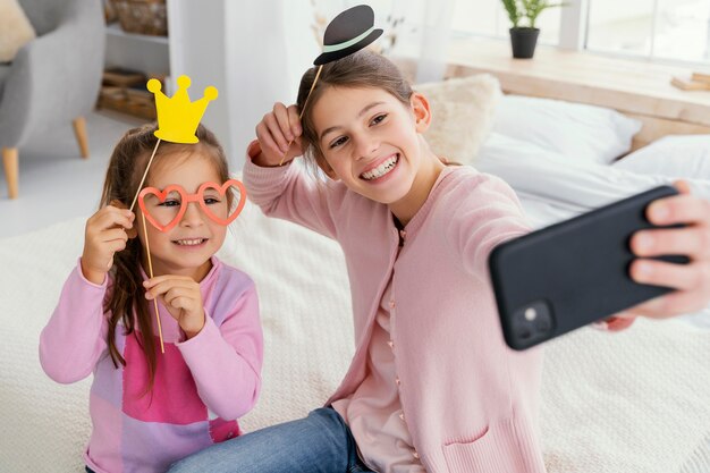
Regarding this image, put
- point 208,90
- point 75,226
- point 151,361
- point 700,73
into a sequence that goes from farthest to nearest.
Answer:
1. point 700,73
2. point 75,226
3. point 151,361
4. point 208,90

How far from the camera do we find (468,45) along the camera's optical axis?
3414 mm

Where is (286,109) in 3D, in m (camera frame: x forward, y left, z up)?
(1.27, 0.10, 0.18)

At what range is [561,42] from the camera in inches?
132

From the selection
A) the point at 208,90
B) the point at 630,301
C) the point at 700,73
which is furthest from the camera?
the point at 700,73

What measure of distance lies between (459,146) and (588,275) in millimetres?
1792

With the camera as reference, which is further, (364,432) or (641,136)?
(641,136)

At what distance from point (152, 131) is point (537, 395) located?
0.63m

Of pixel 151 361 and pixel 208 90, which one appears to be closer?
pixel 208 90

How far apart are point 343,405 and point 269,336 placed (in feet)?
1.68

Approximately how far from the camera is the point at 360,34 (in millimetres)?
1108

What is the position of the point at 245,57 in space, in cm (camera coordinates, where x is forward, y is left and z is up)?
(326, 40, 66)

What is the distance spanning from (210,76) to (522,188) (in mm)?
1549

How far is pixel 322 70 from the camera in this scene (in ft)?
3.97

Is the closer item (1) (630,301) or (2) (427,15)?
(1) (630,301)

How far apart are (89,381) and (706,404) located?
44.0 inches

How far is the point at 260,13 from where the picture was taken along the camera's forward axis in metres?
3.19

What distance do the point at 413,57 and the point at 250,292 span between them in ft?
6.45

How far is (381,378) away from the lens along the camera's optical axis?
131cm

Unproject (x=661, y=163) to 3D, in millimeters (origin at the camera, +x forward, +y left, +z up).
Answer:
(2375, -819, 194)

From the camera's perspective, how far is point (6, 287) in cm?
200

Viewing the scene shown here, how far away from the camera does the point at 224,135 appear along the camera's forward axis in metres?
3.41

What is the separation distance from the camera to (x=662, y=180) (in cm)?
220
